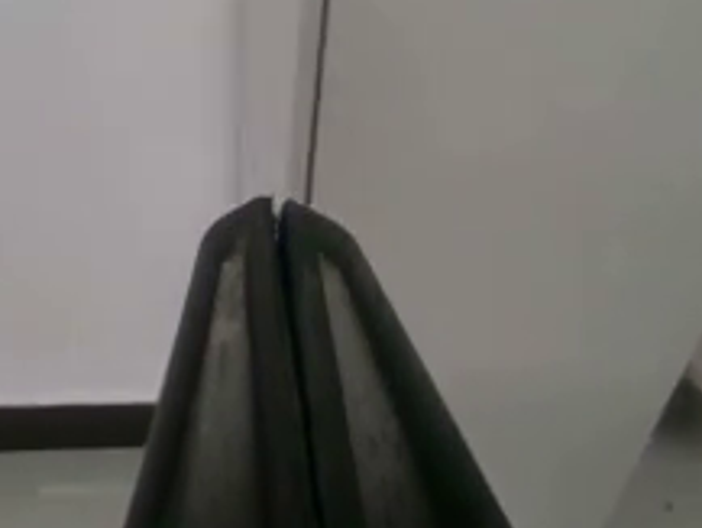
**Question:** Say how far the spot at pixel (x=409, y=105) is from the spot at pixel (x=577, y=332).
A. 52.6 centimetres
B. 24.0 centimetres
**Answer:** B.

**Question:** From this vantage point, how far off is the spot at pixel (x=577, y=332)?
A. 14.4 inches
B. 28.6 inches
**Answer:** B.

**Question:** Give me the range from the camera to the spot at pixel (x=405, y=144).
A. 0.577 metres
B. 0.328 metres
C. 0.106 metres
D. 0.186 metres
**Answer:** A.

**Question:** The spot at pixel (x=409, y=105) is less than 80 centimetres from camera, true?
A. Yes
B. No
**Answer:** A.

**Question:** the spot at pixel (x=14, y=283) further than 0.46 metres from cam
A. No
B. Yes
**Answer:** B.

